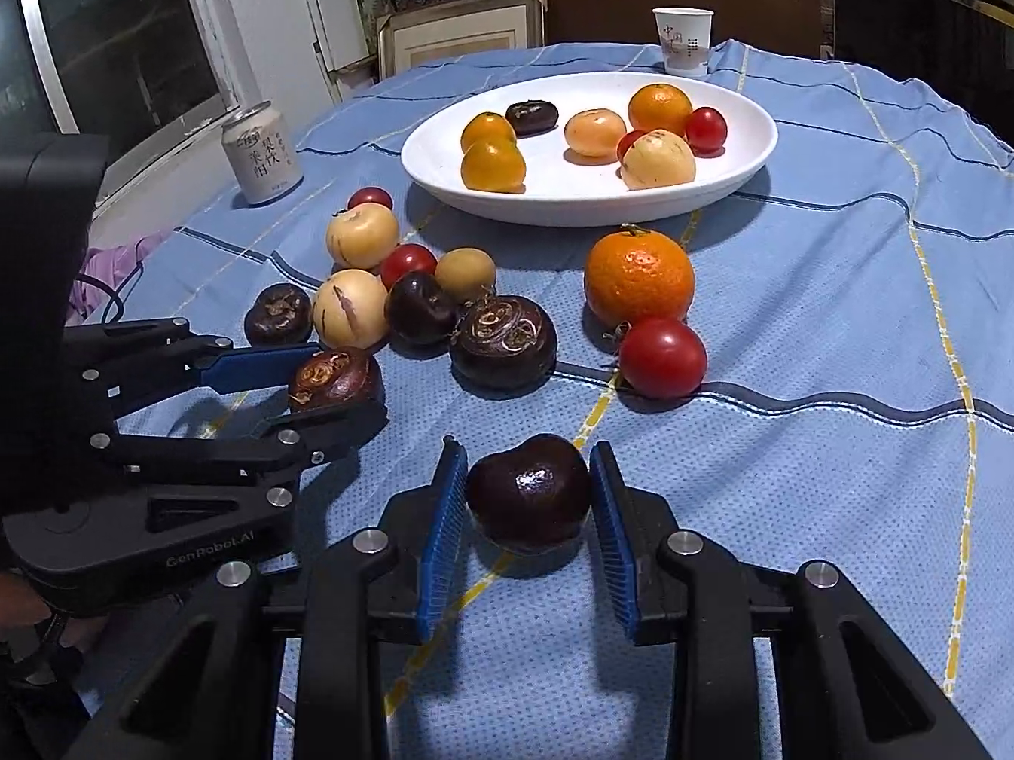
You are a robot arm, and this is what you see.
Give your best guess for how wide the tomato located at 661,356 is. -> Around 3.1 cm.
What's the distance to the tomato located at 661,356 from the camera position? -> Around 15.3 cm.
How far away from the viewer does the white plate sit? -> Around 20.1 cm.
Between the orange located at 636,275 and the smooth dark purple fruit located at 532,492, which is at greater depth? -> The orange.
